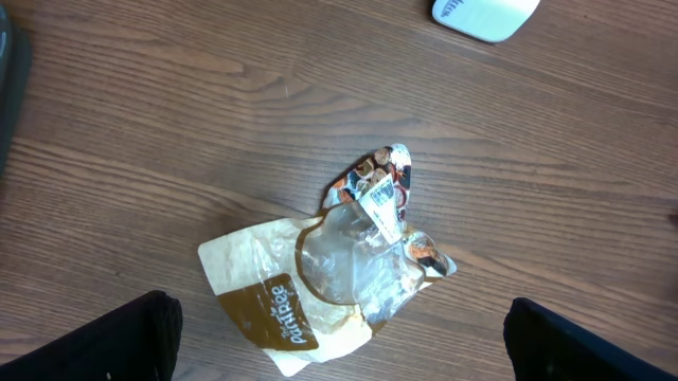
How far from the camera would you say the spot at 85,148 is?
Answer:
Approximately 30.7 centimetres.
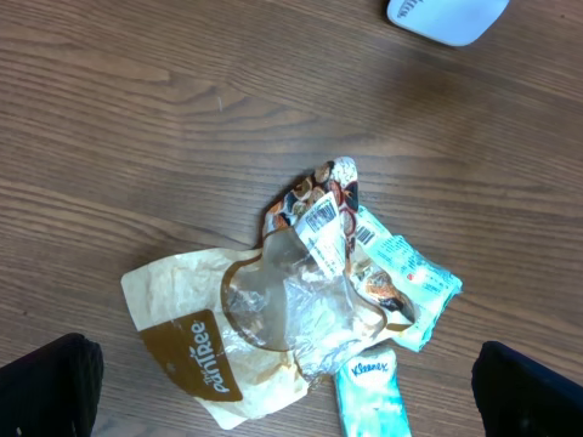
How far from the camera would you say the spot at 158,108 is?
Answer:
Approximately 32.7 centimetres.
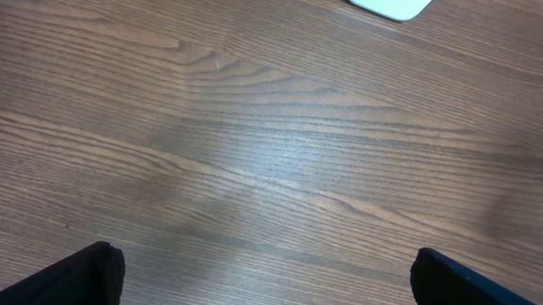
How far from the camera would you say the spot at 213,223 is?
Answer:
Approximately 32.3 centimetres.
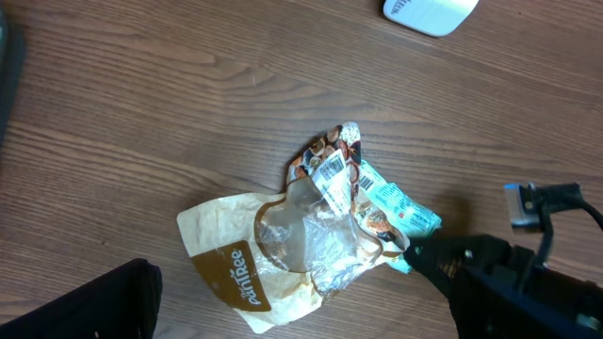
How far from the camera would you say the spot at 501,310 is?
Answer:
Approximately 7.2 centimetres.
